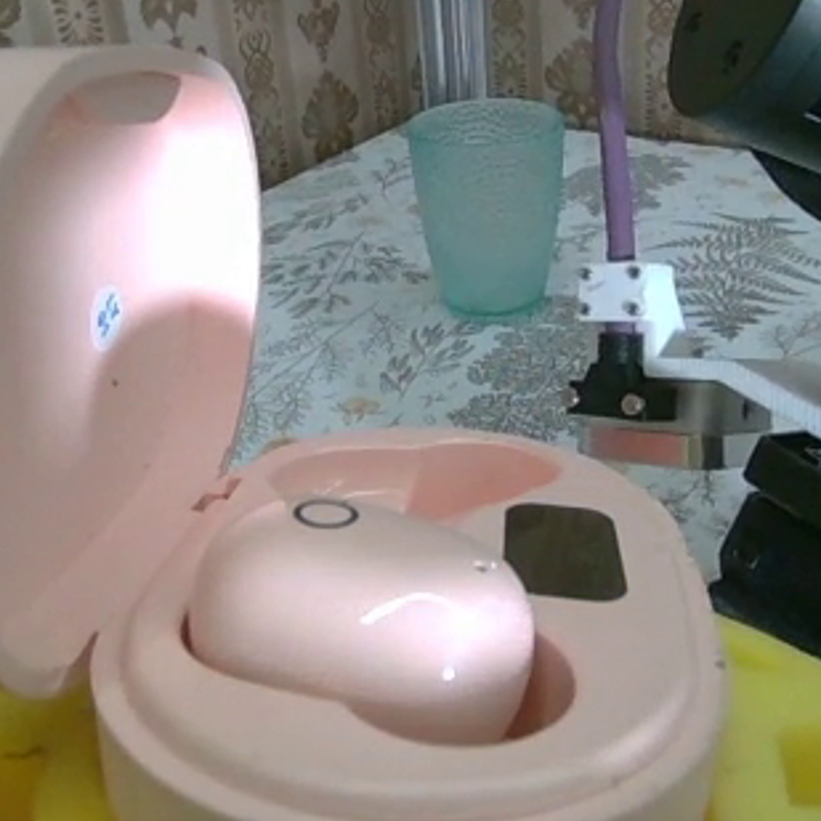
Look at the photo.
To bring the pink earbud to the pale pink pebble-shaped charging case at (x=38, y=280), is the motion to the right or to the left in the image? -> Left.
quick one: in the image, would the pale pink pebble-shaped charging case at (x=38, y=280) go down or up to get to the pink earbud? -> Down.
